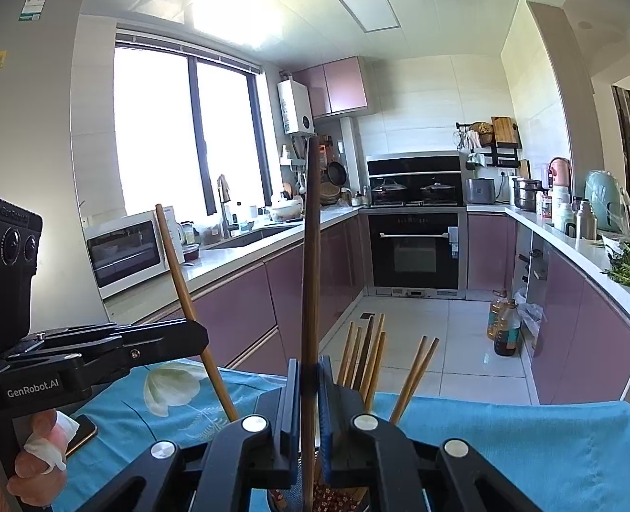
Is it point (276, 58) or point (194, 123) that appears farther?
point (276, 58)

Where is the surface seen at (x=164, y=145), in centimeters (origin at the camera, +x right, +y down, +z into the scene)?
(-89.5, -70.0, 153.0)

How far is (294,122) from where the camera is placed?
2.432m

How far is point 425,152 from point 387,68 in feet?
3.244

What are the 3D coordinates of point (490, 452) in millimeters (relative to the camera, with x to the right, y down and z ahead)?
(212, 220, 240)

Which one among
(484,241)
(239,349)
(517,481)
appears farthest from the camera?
(484,241)

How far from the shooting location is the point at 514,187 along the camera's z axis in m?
1.716

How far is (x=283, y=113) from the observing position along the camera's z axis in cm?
243.4

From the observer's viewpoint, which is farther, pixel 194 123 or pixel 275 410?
pixel 194 123

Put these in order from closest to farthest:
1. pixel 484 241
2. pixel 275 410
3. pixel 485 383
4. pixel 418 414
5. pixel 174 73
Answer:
pixel 275 410 < pixel 418 414 < pixel 485 383 < pixel 174 73 < pixel 484 241

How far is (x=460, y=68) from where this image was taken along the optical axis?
2180mm

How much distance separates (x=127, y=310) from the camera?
0.676 metres

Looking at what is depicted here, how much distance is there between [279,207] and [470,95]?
2.131 meters

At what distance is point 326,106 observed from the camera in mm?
2595

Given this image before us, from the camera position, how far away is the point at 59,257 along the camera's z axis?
43.2 cm

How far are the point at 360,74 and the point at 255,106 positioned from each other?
3.340 ft

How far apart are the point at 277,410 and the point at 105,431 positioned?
0.481 meters

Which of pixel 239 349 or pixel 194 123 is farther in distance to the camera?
pixel 194 123

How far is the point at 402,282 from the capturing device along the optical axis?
2467mm

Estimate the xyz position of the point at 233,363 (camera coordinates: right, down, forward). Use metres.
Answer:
(-0.317, 0.410, 1.049)

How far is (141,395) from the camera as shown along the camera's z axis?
43.1 centimetres

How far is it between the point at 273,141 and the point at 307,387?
253.1cm

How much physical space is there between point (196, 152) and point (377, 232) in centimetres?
154.9
